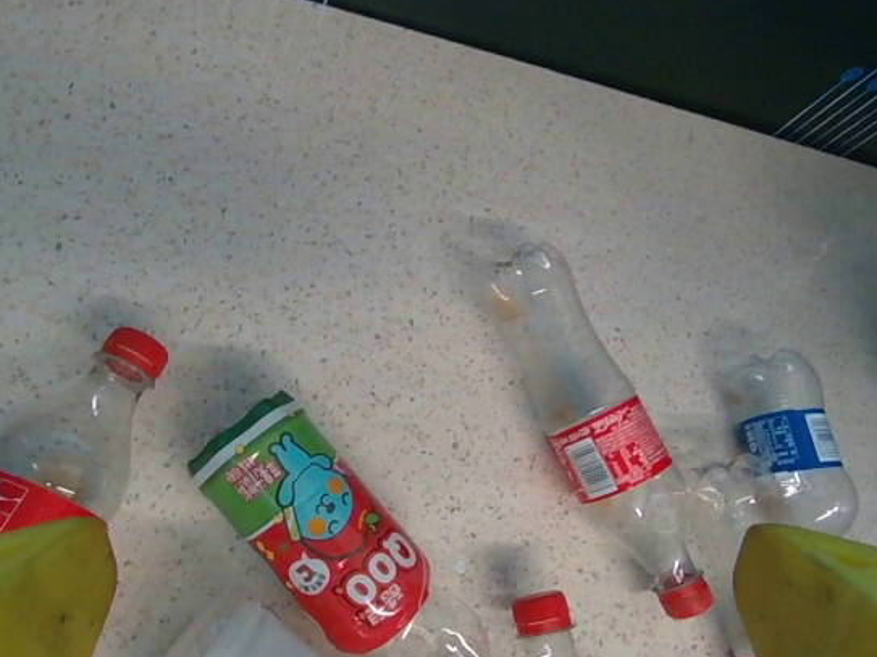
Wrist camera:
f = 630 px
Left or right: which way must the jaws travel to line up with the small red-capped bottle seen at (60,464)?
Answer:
left
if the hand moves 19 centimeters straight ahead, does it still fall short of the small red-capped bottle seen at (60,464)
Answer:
no
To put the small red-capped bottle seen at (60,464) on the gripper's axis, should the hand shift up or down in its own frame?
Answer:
down
